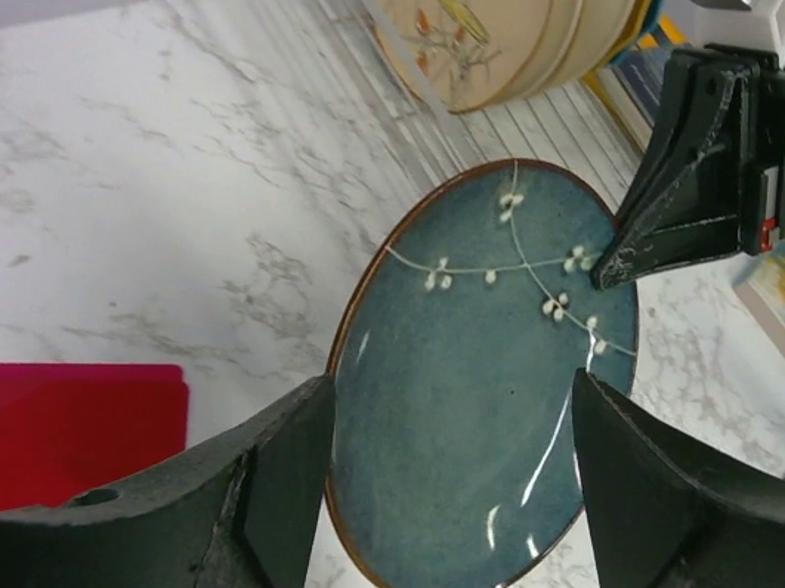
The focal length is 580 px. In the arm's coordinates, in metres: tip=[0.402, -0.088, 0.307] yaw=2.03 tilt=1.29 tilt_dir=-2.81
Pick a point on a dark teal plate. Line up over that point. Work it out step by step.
Dark teal plate: pixel (475, 313)
Spot straight below the gripper: (362, 438)
Gap right in the image ≈ 0.052 m
Gap up in the image ≈ 0.061 m
Image right, in the arm's axes = (cos(yaw), sin(yaw)) = (cos(2.03), sin(2.03)) = (-0.443, 0.896)
Image up, in the arm's axes = (-sin(yaw), cos(yaw)) = (-0.896, -0.443)
Move = gap right * image right + gap up * image up = 0.052 * (-0.443, 0.896) + 0.061 * (-0.896, -0.443) = (-0.078, 0.020) m
Goal = tip + move = (0.402, -0.088) + (-0.078, 0.020) = (0.324, -0.068) m
Length of the move = sqrt((-0.078)^2 + 0.020^2) = 0.081 m
Lined up before moving (within 0.02 m)? 0.081 >= 0.02, so no
